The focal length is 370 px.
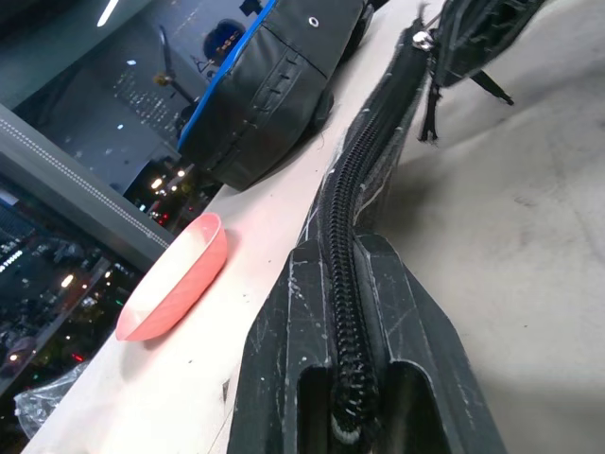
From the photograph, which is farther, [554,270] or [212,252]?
[212,252]

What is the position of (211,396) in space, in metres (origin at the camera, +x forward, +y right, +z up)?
(0.210, -0.052, -0.095)

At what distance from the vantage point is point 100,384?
397 mm

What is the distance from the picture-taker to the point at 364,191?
0.105 m

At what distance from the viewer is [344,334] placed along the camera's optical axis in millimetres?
64

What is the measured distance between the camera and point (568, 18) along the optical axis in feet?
0.670

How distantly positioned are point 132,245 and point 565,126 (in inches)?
29.99

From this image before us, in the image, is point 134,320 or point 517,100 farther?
point 134,320

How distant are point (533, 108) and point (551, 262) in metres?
0.095

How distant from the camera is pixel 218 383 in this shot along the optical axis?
215mm

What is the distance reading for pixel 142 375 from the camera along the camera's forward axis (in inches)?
12.60

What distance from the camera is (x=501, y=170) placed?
0.532ft

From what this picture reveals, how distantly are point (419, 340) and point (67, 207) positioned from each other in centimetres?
81.3

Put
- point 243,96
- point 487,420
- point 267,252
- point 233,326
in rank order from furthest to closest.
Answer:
point 243,96, point 267,252, point 233,326, point 487,420

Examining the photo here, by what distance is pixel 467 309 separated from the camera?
0.414 ft

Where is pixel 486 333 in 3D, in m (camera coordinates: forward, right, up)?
(0.116, 0.057, -0.033)

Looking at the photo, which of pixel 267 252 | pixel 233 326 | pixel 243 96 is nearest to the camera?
pixel 233 326

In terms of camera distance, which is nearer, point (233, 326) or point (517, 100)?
point (517, 100)

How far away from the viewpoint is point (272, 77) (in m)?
0.377

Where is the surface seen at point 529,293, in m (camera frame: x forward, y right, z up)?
(0.114, 0.069, -0.020)

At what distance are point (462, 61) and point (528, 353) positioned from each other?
4.26 inches

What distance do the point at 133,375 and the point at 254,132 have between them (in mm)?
260

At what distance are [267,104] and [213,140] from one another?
0.085 m
